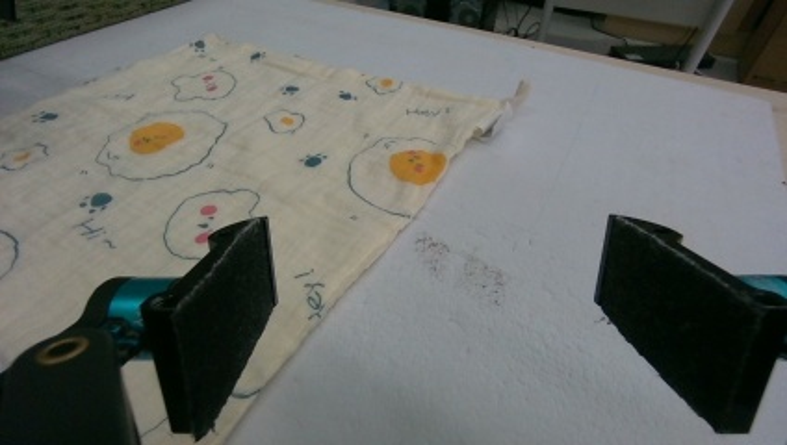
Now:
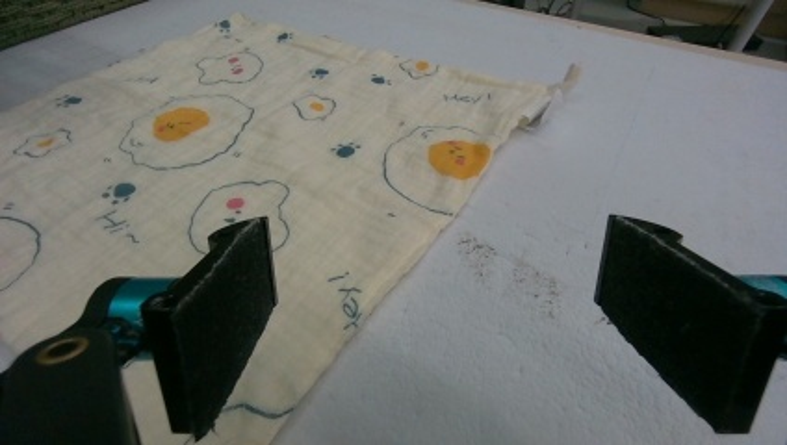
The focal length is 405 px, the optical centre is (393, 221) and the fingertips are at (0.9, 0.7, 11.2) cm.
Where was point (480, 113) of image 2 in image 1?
[439, 125]
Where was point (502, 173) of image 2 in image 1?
[456, 179]
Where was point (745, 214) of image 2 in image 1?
[671, 212]
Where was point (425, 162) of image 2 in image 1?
[387, 170]
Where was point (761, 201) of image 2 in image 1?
[685, 200]
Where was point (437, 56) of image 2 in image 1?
[400, 74]
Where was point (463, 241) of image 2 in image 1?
[419, 240]
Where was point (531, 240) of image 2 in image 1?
[481, 237]
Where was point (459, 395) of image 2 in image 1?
[412, 374]
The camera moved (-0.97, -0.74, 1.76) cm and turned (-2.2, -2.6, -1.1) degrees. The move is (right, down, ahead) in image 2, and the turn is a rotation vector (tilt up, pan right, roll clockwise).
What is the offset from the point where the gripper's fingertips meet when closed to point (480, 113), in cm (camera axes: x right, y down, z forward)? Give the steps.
Match in image 1: (439, 125)
Lens distortion: small
With the camera's turn undone = (439, 125) rotated by (2.2, 2.6, 1.1) degrees = (460, 109)
Parallax in x = 460 - 480 = -20 px
Pixels from centre = 460 - 393 = 67 px
Depth = (focal length * move right - pixels from centre * move ahead) / parallax = (405 * (-0.97) - 67 * 1.76) / (-20) = (-392.85 - 117.92) / (-20) = -510.77 / (-20) = 25.5 cm
Right of the camera = (x - centre x) * depth / focal length = (480 - 393) * 25.5 / 405 = 5.5 cm
Down from the camera = (y - centre y) * depth / focal length = (113 - 221) * 25.5 / 405 = -6.8 cm
From the fingertips = (right, down, depth) - fingertips = (5.5, -6.8, 25.5) - (0.9, 0.7, 11.2) = (4.6, -7.5, 14.3) cm
Would closing now pinch that exact spot? no
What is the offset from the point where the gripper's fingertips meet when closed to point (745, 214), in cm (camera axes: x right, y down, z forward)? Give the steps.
Match in image 1: (671, 212)
Lens distortion: small
With the camera's turn undone = (671, 212) rotated by (2.2, 2.6, 1.1) degrees = (700, 202)
Parallax in x = 700 - 745 = -45 px
Pixels from centre = 700 - 393 = 307 px
Depth = (focal length * move right - pixels from centre * move ahead) / parallax = (405 * (-0.97) - 307 * 1.76) / (-45) = (-392.85 - 540.32) / (-45) = -933.17 / (-45) = 20.7 cm
Right of the camera ≈ 18.2 cm
Down from the camera ≈ -0.4 cm
From the fingertips = (right, down, depth) - fingertips = (18.2, -0.4, 20.7) - (0.9, 0.7, 11.2) = (17.3, -1.1, 9.5) cm
Would closing now pinch that exact spot? no
